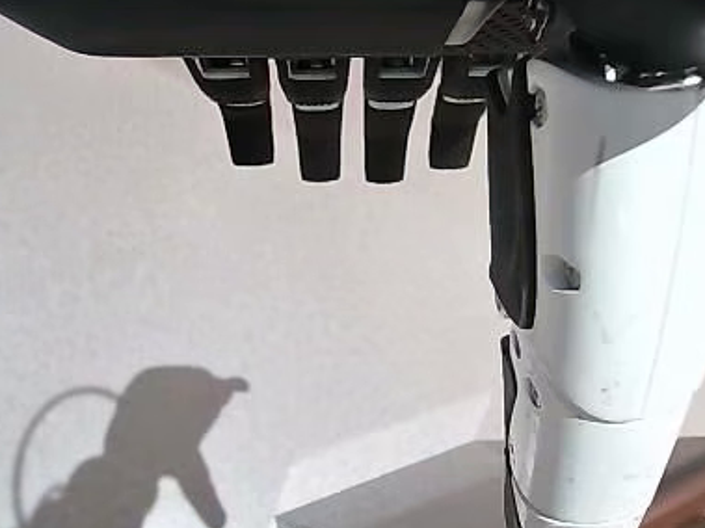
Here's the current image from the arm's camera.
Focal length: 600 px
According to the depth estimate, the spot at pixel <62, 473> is 59.4 centimetres from the camera.
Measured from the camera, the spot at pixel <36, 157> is 70.4 centimetres away.
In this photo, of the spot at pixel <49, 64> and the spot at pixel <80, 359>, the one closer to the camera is the spot at pixel <80, 359>.
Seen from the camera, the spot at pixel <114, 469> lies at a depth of 60.9 centimetres.
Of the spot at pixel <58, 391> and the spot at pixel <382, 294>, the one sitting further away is the spot at pixel <382, 294>.
